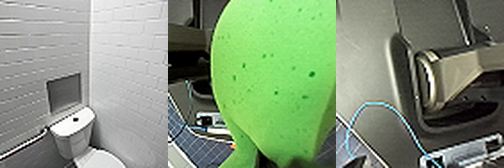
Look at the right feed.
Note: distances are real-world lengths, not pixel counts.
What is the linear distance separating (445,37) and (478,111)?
203 mm

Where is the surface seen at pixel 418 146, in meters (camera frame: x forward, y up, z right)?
(0.396, -0.135, -0.003)

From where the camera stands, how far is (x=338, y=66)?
1.172 feet

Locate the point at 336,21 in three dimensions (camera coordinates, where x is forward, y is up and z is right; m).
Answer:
(0.370, 0.133, -0.174)

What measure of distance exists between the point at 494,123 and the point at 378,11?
389 mm

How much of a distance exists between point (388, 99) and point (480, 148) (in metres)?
0.253

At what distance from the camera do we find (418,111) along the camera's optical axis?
0.380 metres

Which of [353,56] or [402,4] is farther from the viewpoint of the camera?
[402,4]

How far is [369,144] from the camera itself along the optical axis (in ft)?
1.174

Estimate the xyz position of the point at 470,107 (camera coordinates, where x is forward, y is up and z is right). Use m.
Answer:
(0.502, -0.062, 0.127)

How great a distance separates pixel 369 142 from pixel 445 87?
0.187m

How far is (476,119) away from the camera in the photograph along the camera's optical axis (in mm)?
438

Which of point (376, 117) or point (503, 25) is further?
point (503, 25)

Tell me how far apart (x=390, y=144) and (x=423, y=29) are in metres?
0.290

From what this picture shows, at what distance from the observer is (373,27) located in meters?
0.398

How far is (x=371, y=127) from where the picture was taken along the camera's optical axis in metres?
0.364

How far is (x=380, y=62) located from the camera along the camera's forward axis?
39.0 cm

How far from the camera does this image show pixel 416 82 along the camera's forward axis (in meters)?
0.376

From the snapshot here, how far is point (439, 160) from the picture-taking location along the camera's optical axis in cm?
42.1

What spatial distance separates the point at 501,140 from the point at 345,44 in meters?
0.434
